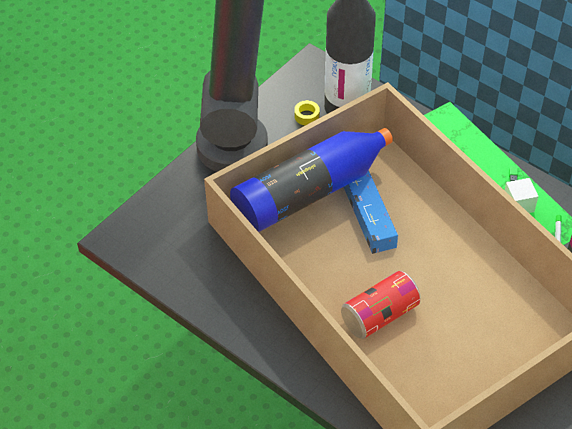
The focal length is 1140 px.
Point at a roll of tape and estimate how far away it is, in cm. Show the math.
Position in the image: (304, 107)
Opposite edges: (294, 112), (319, 112)
Apparent span = 319 - 294 = 25 px
Real span ≈ 4.7 cm
Depth = focal length × real span / apparent span = 1140 × 4.7 / 25 = 214.3 cm
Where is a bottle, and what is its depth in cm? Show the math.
Position in the image: (307, 176)
Opposite edges: (302, 152), (326, 195)
Apparent span = √((326 - 302)² + (195 - 152)²) = 49 px
Real span ≈ 8.5 cm
Depth = focal length × real span / apparent span = 1140 × 8.5 / 49 = 197.8 cm
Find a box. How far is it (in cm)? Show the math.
Position in the image: (372, 214)
Opposite edges: (357, 219), (385, 208)
Apparent span = √((385 - 357)² + (219 - 208)²) = 30 px
Real span ≈ 5.3 cm
Depth = focal length × real span / apparent span = 1140 × 5.3 / 30 = 201.4 cm
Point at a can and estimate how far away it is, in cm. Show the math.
Position in the image: (380, 304)
Opposite edges: (370, 287), (391, 321)
Apparent span = √((391 - 370)² + (321 - 287)²) = 40 px
Real span ≈ 6.4 cm
Depth = focal length × real span / apparent span = 1140 × 6.4 / 40 = 182.4 cm
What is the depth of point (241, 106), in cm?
200.5
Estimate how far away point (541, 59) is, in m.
2.348
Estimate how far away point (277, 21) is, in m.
3.471
